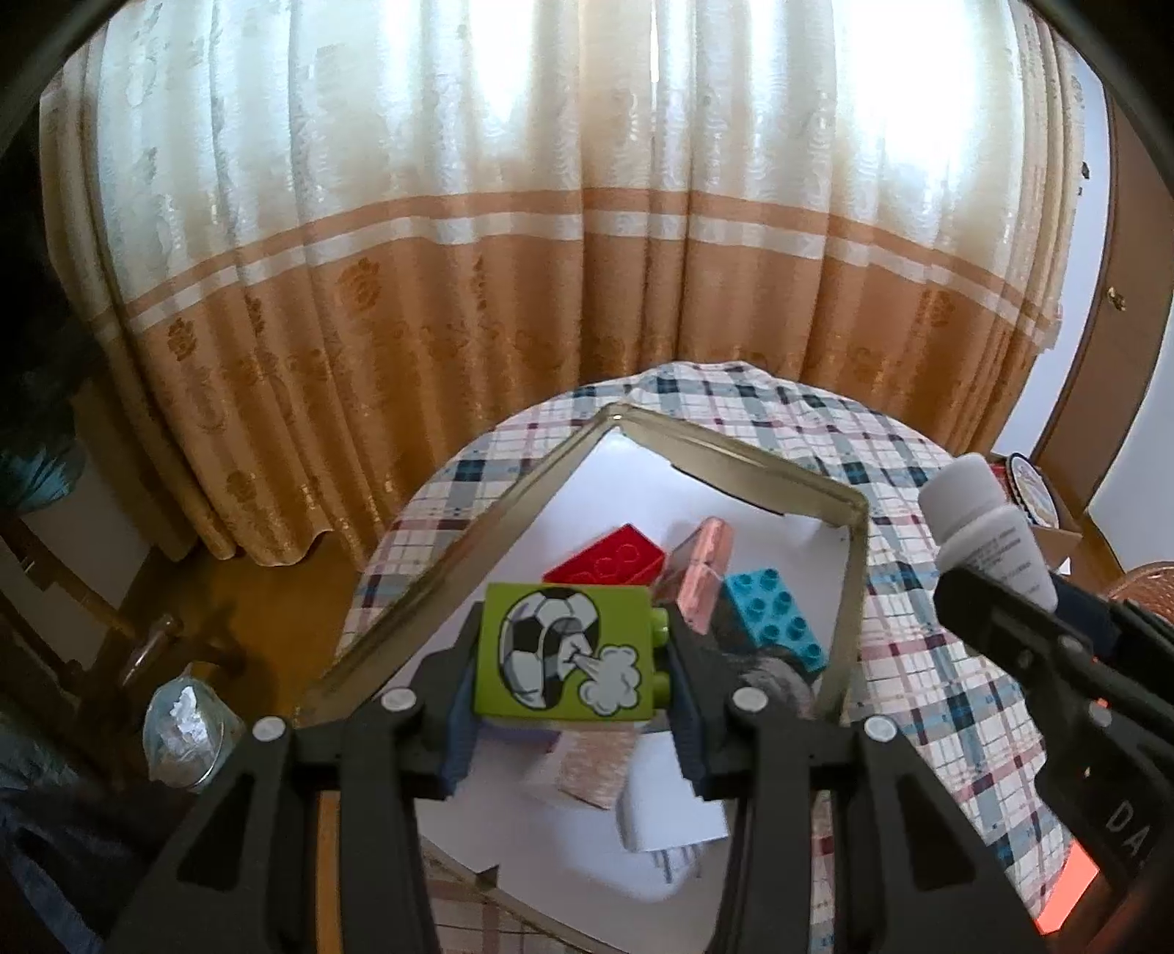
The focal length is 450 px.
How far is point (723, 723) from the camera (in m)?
0.07
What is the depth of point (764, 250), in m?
0.47
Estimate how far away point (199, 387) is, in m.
0.60
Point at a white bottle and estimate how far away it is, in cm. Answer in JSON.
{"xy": [960, 492], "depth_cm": 9.4}
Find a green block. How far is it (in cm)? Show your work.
Pixel: (560, 654)
Edge pixels: (477, 650), (652, 656)
Size in the image = √((652 - 477)² + (656 - 650)²) = 175 px
Real size ≈ 3.8 cm
Distance = focal length · real size / size in the image = 450 · 3.8 / 175 = 9.8 cm
